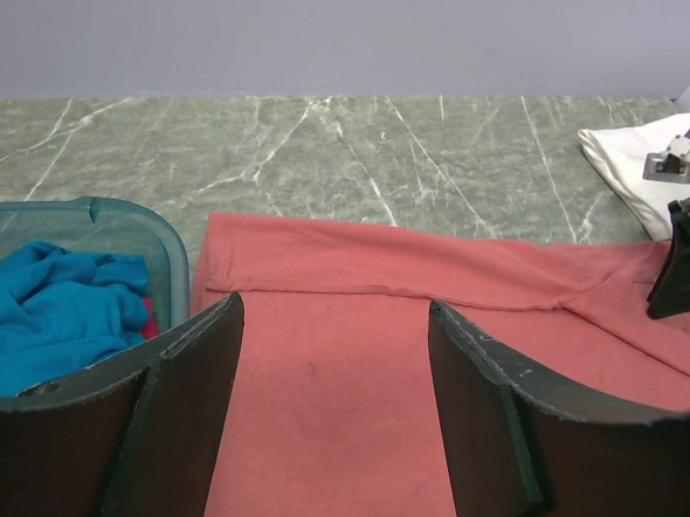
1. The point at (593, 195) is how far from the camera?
62.6 cm
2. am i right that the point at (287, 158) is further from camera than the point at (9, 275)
yes
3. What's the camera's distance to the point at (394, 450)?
38.3 cm
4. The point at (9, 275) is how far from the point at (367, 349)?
28.6 cm
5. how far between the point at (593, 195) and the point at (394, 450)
46.1 cm
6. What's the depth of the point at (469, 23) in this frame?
62.1 cm
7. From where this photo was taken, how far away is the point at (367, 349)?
43.3 cm
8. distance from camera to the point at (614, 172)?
62.7 cm
